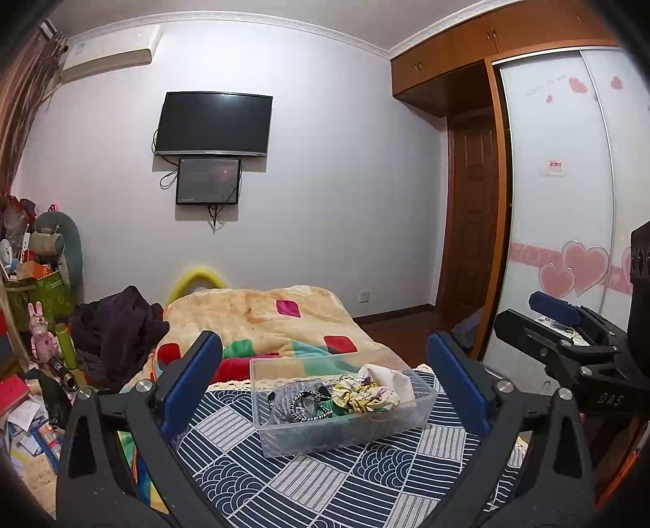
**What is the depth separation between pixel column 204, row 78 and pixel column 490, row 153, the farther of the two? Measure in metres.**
About 0.46 meters

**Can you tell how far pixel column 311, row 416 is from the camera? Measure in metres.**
About 0.28 meters

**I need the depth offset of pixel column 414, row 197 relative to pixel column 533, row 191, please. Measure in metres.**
About 1.15 meters

